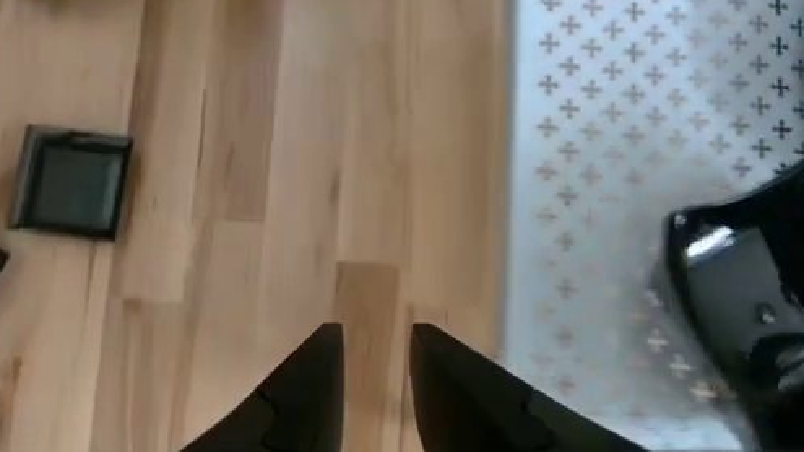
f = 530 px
the black plate near column 756, row 299 sideways distance from gripper ... right: 12.0 cm
the black plate near column 756, row 299 along-axis offset from the gripper tips ... 5.0 cm
